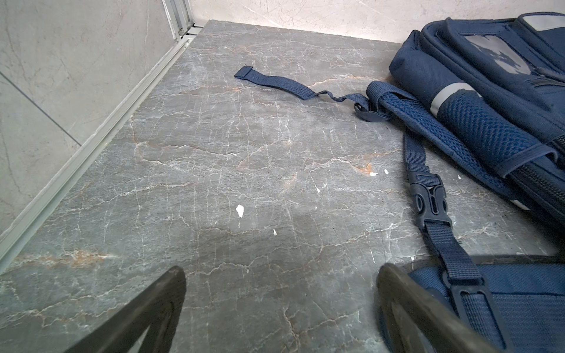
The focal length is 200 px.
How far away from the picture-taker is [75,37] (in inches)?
8.79

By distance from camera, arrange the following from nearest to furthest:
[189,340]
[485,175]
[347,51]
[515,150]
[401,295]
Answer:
1. [401,295]
2. [189,340]
3. [515,150]
4. [485,175]
5. [347,51]

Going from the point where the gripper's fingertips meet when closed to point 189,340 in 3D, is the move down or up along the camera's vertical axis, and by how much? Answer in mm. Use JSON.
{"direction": "down", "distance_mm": 48}

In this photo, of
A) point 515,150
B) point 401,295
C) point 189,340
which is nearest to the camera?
point 401,295

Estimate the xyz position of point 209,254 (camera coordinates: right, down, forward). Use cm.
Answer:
(-5.5, 6.0, 15.0)

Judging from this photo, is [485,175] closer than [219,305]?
No

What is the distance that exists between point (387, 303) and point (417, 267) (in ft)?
0.277

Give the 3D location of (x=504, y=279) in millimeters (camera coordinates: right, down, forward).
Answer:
(153, 72, 136)

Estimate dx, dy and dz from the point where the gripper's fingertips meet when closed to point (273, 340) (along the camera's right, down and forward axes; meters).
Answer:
(-0.004, 0.049, 0.028)

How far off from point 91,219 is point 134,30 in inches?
10.84

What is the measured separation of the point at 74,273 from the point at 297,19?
0.455 metres

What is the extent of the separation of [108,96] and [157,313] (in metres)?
0.307

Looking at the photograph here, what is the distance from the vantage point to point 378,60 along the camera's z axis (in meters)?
0.309

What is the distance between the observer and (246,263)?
14.7 cm

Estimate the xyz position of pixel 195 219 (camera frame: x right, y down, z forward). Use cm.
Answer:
(-7.2, 3.9, 16.4)

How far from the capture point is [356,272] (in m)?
0.144

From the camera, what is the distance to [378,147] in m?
0.210

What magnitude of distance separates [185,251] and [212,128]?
124 mm

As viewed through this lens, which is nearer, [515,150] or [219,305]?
[219,305]

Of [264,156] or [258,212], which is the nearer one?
[258,212]

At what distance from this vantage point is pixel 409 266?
5.82 inches

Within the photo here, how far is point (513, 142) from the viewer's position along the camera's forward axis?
0.157m

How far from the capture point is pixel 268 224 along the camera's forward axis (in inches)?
6.43

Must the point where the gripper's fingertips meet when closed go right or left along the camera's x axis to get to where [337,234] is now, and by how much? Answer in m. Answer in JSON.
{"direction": "right", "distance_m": 0.046}

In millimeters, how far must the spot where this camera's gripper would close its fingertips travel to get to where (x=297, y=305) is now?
53

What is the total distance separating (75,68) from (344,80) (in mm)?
330

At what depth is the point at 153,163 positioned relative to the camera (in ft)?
0.637
